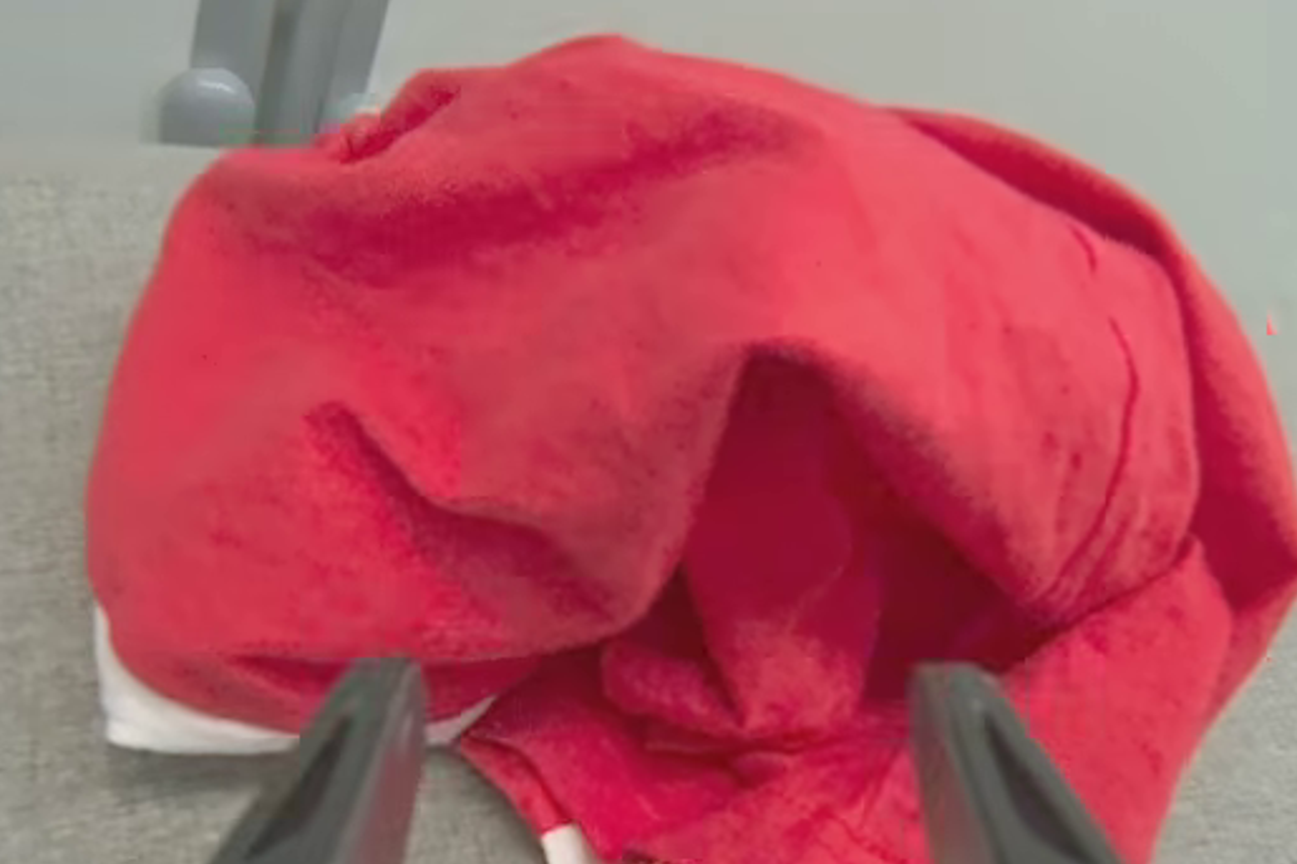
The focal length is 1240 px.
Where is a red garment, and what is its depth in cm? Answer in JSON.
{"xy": [651, 396], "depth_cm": 14.2}
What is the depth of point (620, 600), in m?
0.156
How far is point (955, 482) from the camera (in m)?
0.148
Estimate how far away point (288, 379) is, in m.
0.172
